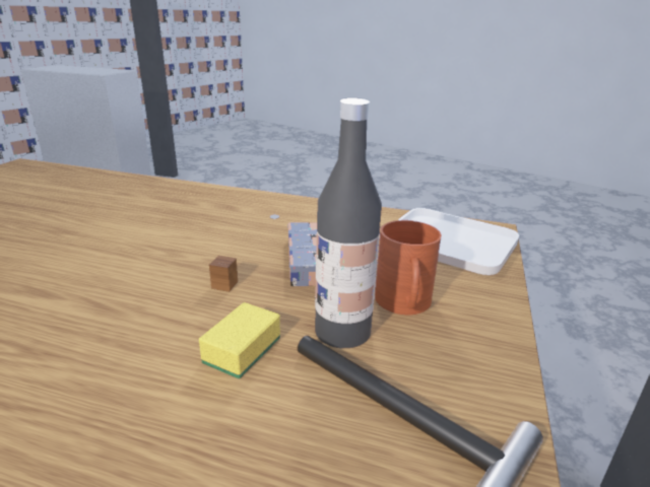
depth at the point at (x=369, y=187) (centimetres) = 51.4
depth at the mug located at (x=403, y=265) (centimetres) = 62.7
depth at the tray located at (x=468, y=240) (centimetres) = 87.7
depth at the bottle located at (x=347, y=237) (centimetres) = 52.0
